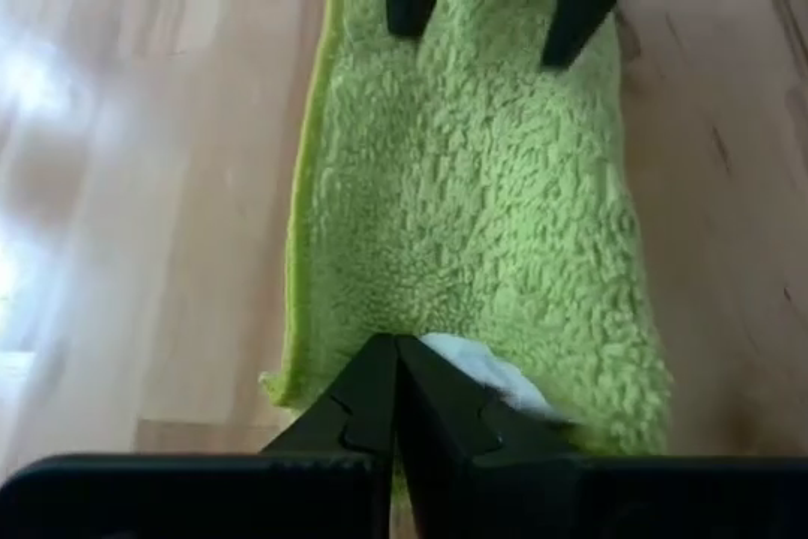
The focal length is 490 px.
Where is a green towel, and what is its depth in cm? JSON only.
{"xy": [464, 234], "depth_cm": 11.4}
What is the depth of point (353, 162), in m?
0.119
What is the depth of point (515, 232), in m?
0.111
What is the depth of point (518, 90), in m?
0.119
